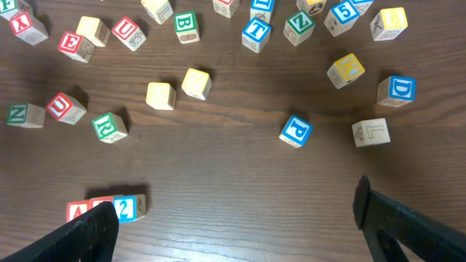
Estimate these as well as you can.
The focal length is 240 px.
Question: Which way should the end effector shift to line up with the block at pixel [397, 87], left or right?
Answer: Right.

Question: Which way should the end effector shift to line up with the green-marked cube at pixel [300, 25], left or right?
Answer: Right.

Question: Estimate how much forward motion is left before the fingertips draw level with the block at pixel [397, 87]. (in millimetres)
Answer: About 224 millimetres.

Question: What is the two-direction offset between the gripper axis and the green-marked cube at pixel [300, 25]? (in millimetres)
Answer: 94 millimetres to the right / 68 millimetres up.

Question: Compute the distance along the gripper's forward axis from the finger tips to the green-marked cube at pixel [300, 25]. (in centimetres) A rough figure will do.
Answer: About 28 centimetres.

